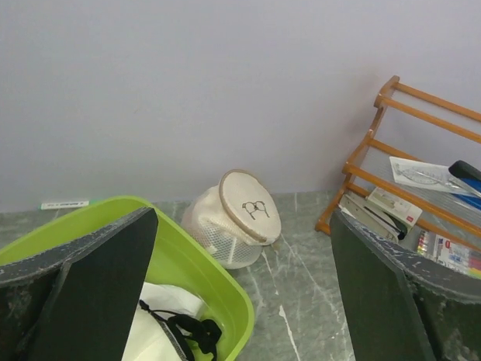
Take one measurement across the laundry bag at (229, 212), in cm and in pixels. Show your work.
True span ≈ 14.3 cm
Endpoints: (207, 190), (262, 245)
Apparent span = √((262 − 207)² + (245 − 190)²) = 78 px
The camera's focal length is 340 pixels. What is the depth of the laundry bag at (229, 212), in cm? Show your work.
Depth = focal length × true span / apparent span = 340 × 14.3 / 78 = 62.3 cm
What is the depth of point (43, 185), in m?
0.631
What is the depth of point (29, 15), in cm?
45.1
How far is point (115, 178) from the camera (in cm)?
66.1
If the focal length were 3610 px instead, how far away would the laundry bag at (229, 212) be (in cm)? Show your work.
Depth = focal length × true span / apparent span = 3610 × 14.3 / 78 = 661.8 cm
